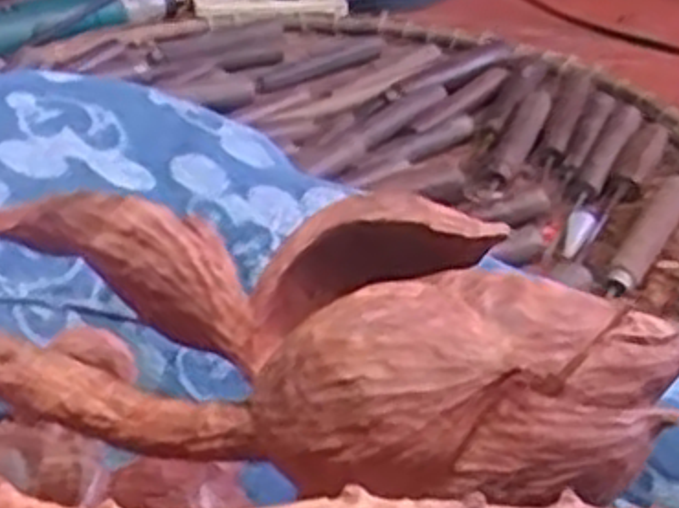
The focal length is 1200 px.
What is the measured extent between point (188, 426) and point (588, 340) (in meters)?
0.065

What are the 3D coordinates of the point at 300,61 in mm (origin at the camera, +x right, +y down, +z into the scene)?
(-31, -152, 938)

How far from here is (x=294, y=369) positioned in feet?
0.556

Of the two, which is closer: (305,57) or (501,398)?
(501,398)

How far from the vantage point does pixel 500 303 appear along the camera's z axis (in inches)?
6.77

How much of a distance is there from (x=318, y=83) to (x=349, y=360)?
715 mm

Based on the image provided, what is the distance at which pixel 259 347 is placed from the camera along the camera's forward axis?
186 millimetres

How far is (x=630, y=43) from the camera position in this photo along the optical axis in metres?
0.935

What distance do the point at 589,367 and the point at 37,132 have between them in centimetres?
23.4

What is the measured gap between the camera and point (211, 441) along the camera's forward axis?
19.3cm

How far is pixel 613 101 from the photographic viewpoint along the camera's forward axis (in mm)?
804

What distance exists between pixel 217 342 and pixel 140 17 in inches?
31.54

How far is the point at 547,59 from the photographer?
0.851 meters

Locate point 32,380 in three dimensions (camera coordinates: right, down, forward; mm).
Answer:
(-51, 21, 201)

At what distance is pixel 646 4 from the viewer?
1.077 metres

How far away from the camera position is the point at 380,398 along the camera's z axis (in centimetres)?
16.4

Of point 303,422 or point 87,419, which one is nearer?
point 303,422

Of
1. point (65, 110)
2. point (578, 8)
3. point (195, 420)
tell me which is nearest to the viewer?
point (195, 420)

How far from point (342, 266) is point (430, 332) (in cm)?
3.2

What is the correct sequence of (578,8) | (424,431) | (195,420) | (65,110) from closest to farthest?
(424,431) < (195,420) < (65,110) < (578,8)

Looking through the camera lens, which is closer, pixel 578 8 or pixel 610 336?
pixel 610 336

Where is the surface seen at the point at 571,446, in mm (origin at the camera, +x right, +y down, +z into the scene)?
(32, 27, 168)

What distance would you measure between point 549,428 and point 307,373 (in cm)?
3.4
